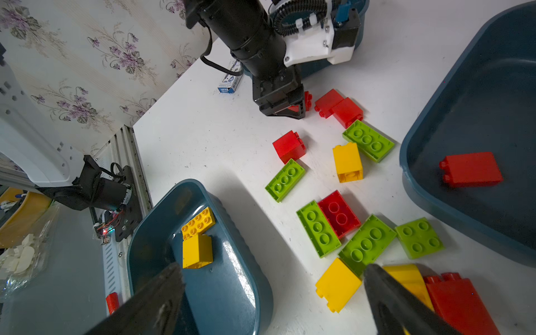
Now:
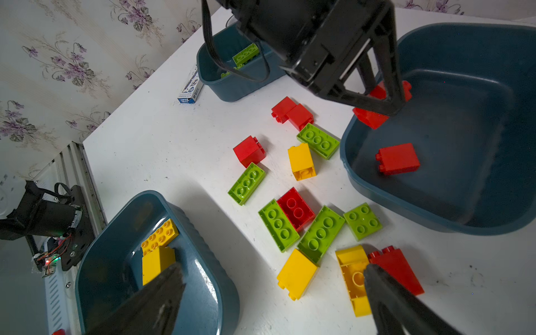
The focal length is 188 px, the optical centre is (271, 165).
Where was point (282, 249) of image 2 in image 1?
[321, 255]
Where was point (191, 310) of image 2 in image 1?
[225, 298]
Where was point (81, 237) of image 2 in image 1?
[131, 213]
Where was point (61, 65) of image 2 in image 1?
[117, 54]
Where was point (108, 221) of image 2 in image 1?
[153, 203]
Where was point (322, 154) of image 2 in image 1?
[372, 156]
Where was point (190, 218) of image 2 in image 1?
[226, 209]
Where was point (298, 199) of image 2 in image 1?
[341, 204]
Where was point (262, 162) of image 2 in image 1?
[302, 159]
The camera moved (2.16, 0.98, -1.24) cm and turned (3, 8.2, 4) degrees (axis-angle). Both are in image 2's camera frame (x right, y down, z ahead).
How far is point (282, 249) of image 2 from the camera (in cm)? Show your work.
In image 1: (321, 255)
Lens distortion: small, but non-square pixels can throw off triangulation
Depth ≈ 24.8 cm
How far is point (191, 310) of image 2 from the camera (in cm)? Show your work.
In image 1: (225, 298)
Lens distortion: small, but non-square pixels can throw off triangulation
Depth ≈ 26.3 cm
